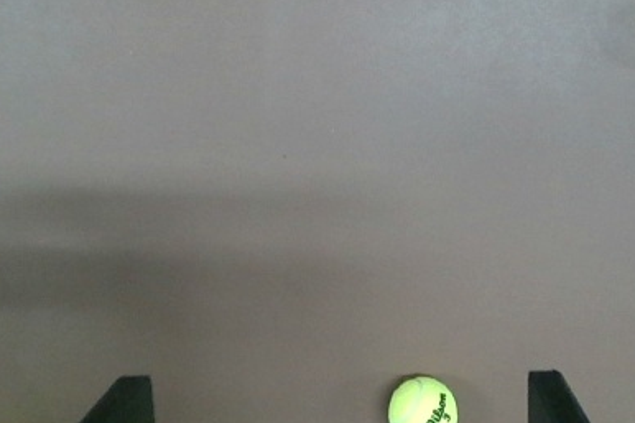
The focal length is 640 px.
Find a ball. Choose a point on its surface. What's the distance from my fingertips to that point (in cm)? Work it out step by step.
Where the fingertips would meet: at (342, 382), depth ≈ 16.4 cm
Ball: at (421, 410), depth ≈ 60.8 cm
Ahead = object depth - fingertip depth = 60.8 - 16.4 = 44.4 cm
Right of the fingertips ≈ 4.7 cm
Down from the fingertips ≈ 18.9 cm
Total distance = √(ahead² + right² + down²) = √(44.4² + 4.7² + 18.9²) = 48.5 cm
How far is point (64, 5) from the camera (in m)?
0.63
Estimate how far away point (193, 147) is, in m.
0.64
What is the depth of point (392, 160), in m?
0.64
